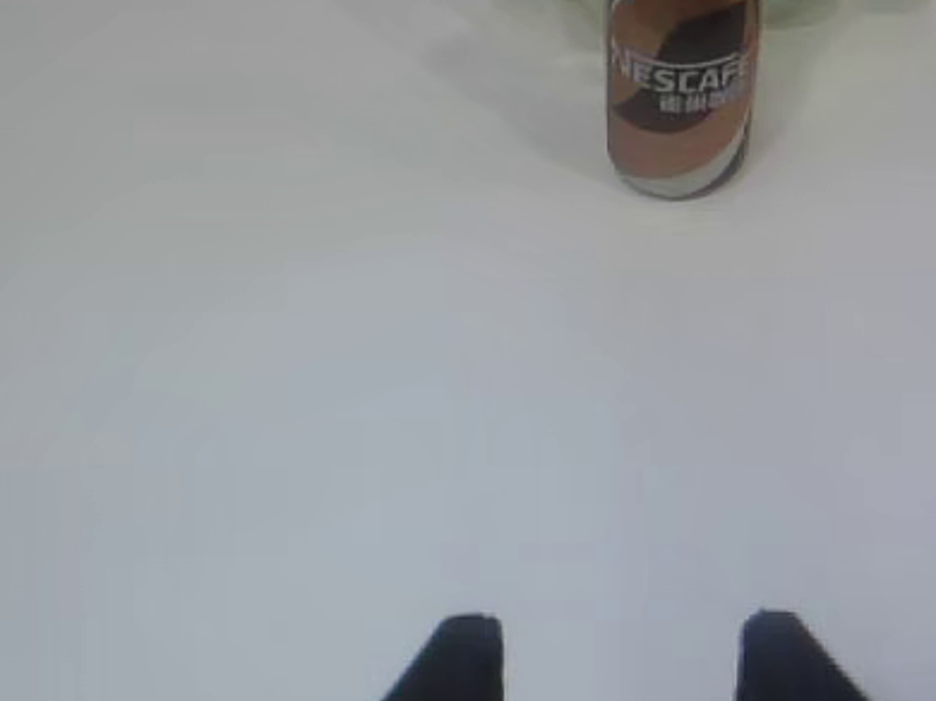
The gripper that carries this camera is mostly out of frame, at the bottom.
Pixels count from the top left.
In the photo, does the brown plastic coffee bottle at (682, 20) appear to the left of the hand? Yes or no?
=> no
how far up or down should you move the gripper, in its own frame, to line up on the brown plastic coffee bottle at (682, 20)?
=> up by 0.045 m
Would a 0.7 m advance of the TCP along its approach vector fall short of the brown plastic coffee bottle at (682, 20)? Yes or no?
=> no
